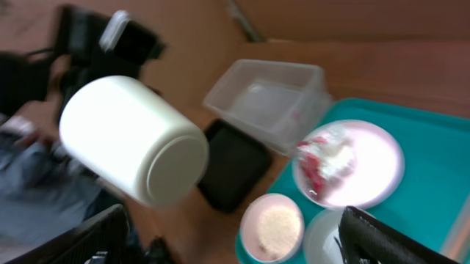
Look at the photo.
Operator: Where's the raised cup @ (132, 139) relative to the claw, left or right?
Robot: left
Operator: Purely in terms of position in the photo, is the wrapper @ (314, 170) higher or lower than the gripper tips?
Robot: higher
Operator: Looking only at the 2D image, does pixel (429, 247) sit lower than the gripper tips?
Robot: yes
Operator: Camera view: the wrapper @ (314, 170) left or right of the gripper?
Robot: right
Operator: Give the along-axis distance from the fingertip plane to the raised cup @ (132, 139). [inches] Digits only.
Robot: 2.5
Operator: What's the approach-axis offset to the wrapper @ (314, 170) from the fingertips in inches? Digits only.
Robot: 11.7
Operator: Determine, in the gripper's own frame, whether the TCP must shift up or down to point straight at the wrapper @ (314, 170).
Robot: down
